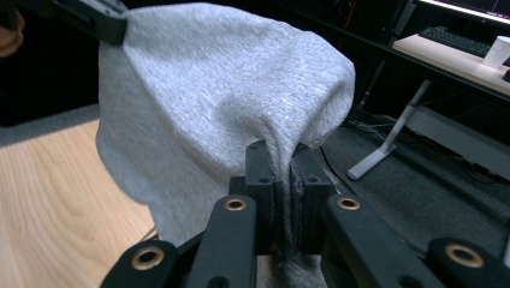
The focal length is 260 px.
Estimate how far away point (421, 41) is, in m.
1.102
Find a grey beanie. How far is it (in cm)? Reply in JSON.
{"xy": [211, 97], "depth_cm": 16.7}
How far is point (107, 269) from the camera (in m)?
0.346
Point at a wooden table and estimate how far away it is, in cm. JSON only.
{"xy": [53, 198], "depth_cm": 40.9}
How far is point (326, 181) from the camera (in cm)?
8.1
